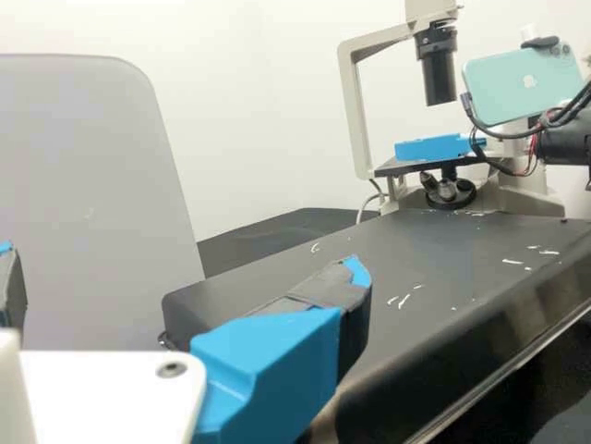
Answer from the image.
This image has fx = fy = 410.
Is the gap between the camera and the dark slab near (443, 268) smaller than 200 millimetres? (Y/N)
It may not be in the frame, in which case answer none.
N

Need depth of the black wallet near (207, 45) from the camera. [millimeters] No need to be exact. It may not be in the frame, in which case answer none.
none

